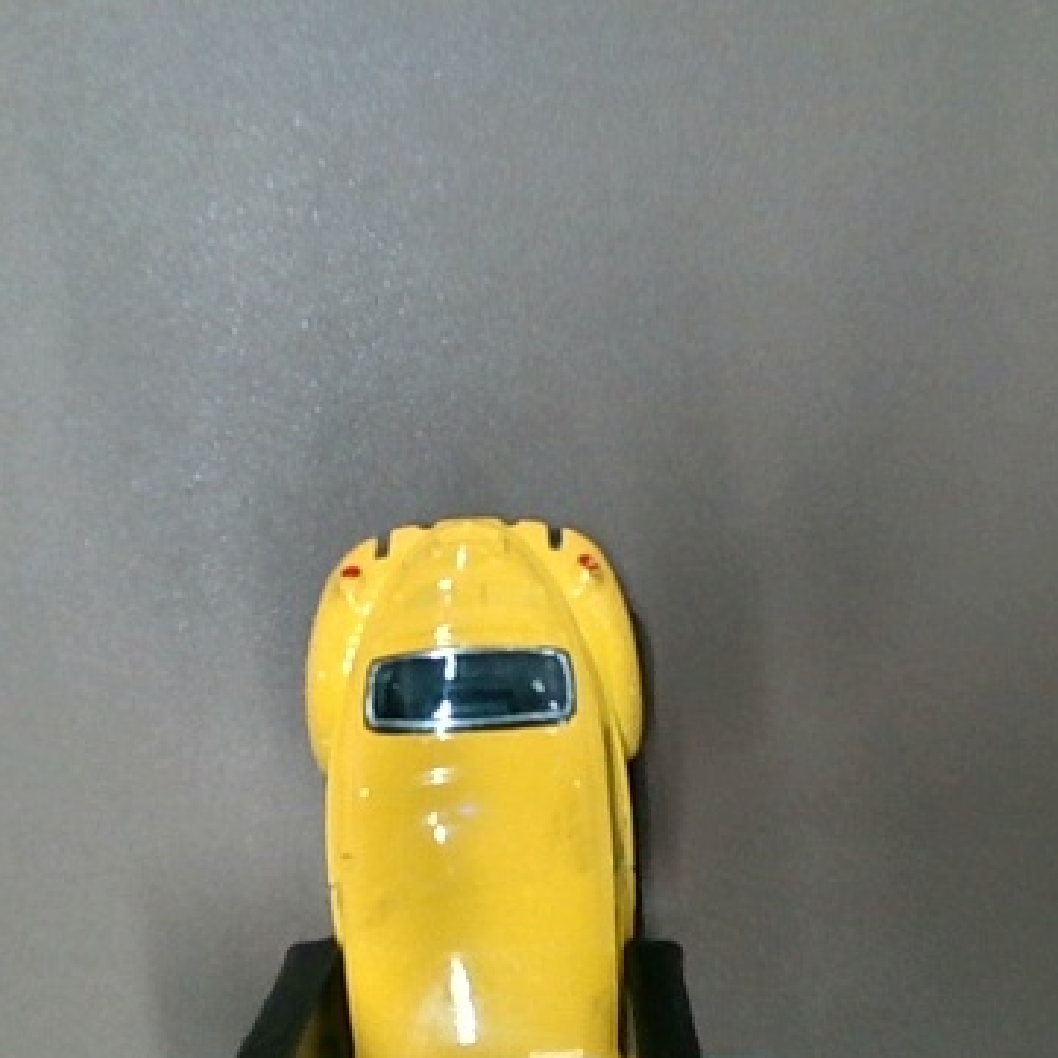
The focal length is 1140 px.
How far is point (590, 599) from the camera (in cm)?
15.8
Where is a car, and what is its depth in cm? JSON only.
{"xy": [473, 652], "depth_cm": 15.0}
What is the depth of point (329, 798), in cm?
15.0
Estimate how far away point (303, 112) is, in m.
0.169
